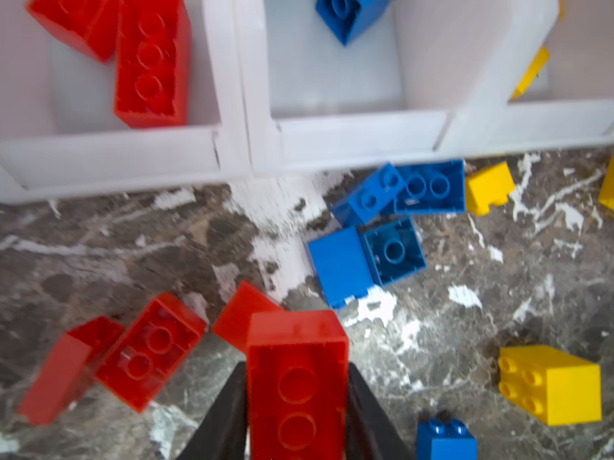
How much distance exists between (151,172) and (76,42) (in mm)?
84

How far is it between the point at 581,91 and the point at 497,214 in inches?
3.68

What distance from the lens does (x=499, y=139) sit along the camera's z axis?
0.156m

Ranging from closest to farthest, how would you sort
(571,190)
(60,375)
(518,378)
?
(60,375), (518,378), (571,190)

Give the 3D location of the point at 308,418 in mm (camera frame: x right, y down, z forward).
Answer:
(0, 54, 79)

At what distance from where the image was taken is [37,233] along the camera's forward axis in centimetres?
14.3

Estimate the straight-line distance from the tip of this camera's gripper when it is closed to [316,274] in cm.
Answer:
7.2

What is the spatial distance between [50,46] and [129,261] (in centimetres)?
12.7

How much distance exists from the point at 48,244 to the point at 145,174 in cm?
8.1

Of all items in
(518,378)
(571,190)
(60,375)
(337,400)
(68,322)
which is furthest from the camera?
(571,190)

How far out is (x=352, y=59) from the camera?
0.178 m

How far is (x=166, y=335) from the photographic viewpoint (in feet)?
0.454

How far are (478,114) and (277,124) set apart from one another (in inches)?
4.10

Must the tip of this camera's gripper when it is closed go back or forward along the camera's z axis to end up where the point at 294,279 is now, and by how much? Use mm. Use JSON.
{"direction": "forward", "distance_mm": 75}

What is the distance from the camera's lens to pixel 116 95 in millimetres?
128

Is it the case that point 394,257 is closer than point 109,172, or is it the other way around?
point 109,172

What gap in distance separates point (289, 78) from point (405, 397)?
0.215 metres

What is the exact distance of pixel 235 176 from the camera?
134 millimetres

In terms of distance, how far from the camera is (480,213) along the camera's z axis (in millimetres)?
181

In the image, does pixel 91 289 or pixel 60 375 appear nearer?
pixel 60 375

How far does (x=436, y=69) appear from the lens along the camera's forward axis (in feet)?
0.495

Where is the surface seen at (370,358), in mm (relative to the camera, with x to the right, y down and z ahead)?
(42, 81, 177)

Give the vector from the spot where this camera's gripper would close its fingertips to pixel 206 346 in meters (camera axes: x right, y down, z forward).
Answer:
(-0.057, 0.017, 0.064)

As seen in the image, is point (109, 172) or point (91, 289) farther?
point (91, 289)

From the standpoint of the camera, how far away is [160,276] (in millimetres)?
154

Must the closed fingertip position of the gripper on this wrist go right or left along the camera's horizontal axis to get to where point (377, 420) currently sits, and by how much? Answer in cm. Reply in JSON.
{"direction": "right", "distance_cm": 2.4}

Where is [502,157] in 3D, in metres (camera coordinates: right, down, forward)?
(0.144, -0.050, 0.199)
